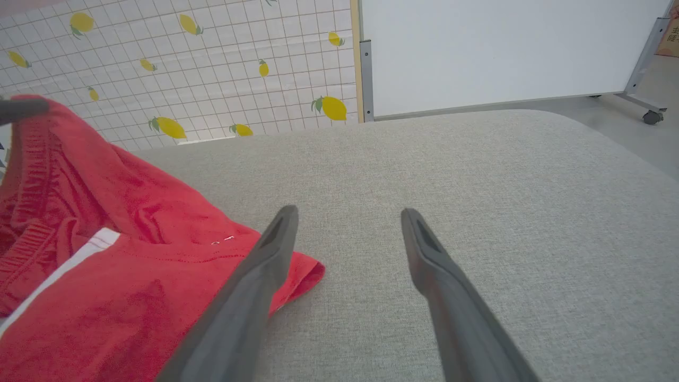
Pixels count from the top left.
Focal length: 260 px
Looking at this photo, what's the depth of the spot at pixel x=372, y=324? The spot at pixel x=372, y=324 sits about 7 inches away.
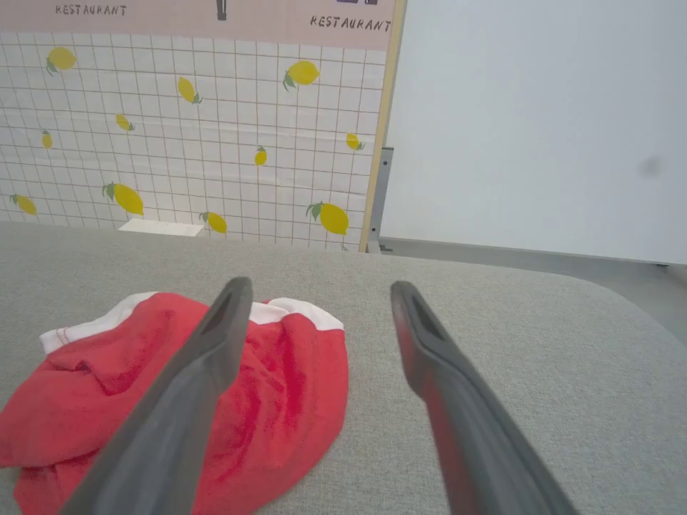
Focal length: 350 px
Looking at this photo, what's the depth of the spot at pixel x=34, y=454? The spot at pixel x=34, y=454 sits about 6 inches away.
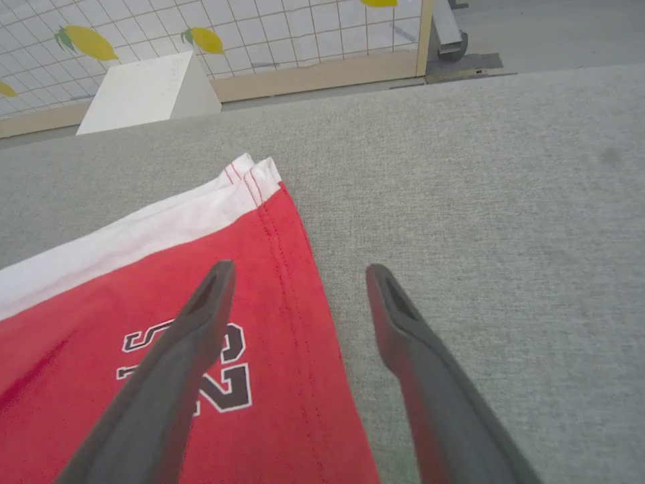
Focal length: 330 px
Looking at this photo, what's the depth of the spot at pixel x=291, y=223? The spot at pixel x=291, y=223 sits about 7 inches away.
